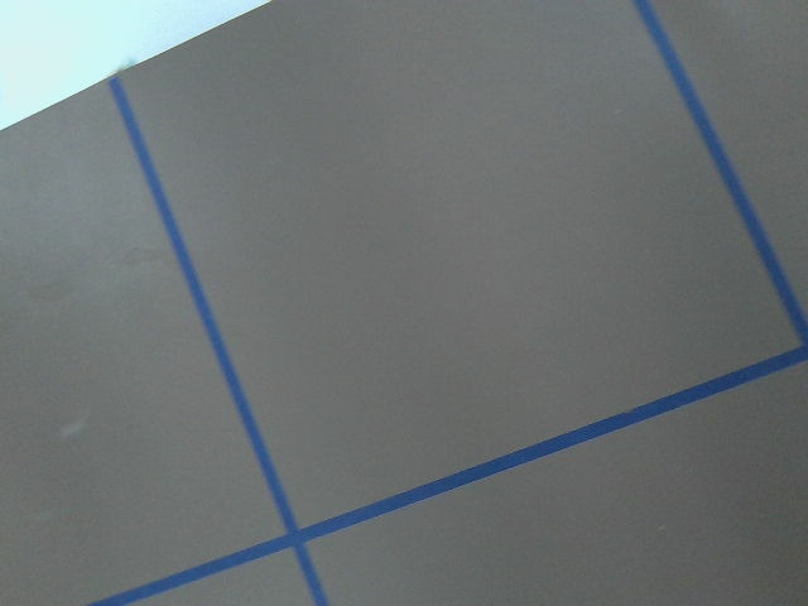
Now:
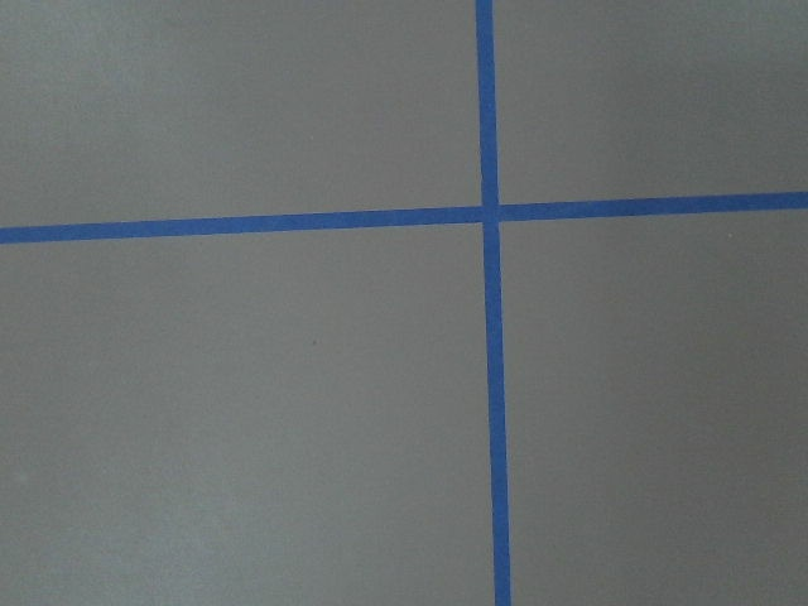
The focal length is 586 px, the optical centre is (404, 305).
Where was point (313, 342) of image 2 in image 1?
out of view
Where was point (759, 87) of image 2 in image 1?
[456, 382]
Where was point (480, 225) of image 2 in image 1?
[291, 549]
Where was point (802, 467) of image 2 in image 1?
out of view
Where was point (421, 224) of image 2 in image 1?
[245, 562]
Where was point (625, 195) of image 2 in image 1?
[387, 494]
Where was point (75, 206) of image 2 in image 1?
out of view
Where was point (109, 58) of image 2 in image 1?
out of view
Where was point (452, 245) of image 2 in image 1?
[274, 572]
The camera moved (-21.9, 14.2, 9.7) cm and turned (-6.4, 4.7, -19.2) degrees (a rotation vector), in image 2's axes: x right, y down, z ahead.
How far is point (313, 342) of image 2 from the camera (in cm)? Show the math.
Match in image 1: out of view, so can't triangulate
Estimated depth ≈ 36.5 cm
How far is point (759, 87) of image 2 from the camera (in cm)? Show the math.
Match in image 1: (456, 382)
Lens distortion: small
With the camera's turn undone = (456, 382) rotated by (6.4, -4.7, 19.2) degrees = (391, 322)
Parallax in x = 391 - 759 = -368 px
Pixels from centre = 391 - 404 = -13 px
Depth = (focal length * move right - pixels from centre * move ahead) / parallax = (586 * (-21.9) - (-13) * 9.7) / (-368) = (-12833.4 - (-126.1)) / (-368) = -12707.3 / (-368) = 34.5 cm
